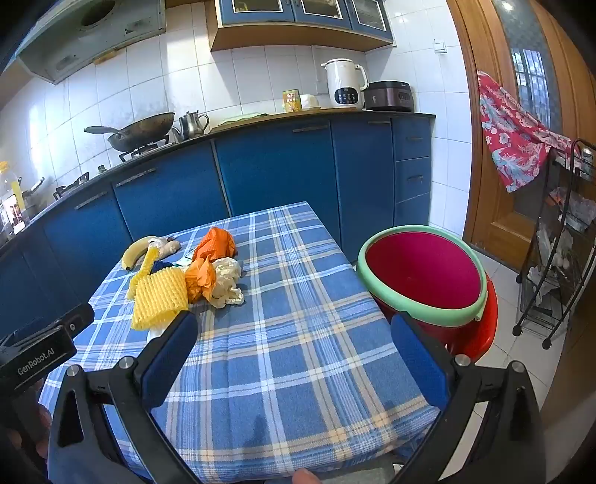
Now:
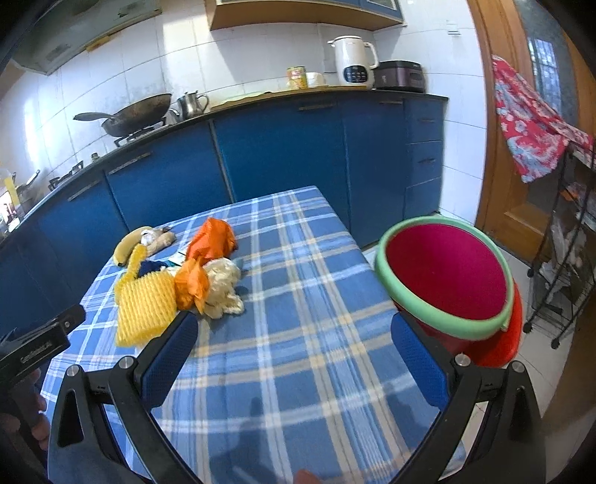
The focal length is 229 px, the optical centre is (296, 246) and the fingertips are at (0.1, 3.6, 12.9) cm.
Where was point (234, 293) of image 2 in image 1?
[236, 287]
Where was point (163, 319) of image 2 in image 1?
[177, 303]
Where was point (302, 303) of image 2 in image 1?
[293, 295]
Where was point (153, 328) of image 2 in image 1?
[168, 310]
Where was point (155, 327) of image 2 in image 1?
[170, 310]
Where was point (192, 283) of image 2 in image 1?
[201, 276]
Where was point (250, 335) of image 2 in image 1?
[249, 321]
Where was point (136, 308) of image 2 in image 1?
[153, 296]
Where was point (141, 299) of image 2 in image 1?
[157, 289]
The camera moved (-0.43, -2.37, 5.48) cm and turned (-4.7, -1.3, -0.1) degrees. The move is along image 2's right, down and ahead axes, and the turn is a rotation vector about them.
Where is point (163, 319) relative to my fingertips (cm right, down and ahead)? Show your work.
Same point in image 1: (177, 303)
Lens distortion: too large to triangulate
Depth by eye ≈ 18.1 cm
Right of the camera ≈ -12.5 cm
Down from the camera ≈ 6.9 cm
Offset = (right, down, depth) - fingertips = (-12.5, 6.9, 18.1) - (0.1, 3.6, 12.9) = (-12.6, 3.3, 5.2) cm
Is that point where the fingertips would close? no
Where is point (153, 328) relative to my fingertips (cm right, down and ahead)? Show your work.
Same point in image 1: (168, 310)
Lens distortion: too large to triangulate
Depth by eye ≈ 17.7 cm
Right of the camera ≈ -13.5 cm
Down from the camera ≈ 7.8 cm
Offset = (right, down, depth) - fingertips = (-13.5, 7.8, 17.7) - (0.1, 3.6, 12.9) = (-13.6, 4.2, 4.8) cm
Is that point where the fingertips would close? no
